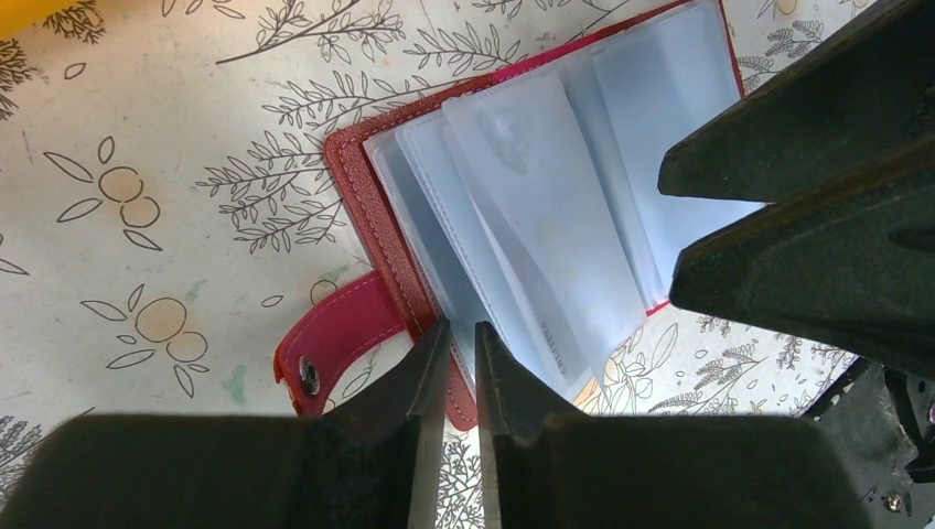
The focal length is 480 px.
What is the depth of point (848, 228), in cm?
7.6
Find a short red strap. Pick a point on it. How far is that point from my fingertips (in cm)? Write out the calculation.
Where the fingertips would meet: pixel (463, 329), depth ≈ 14.9 cm
Short red strap: pixel (352, 322), depth ≈ 14.1 cm
Ahead = object depth - fingertip depth = 14.1 - 14.9 = -0.8 cm
Right of the fingertips ≈ -3.3 cm
Down from the fingertips ≈ -0.3 cm
Total distance = √(ahead² + right² + down²) = √((-0.8)² + (-3.3)² + (-0.3)²) = 3.4 cm
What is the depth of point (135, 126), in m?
0.12
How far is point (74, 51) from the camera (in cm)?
11.5
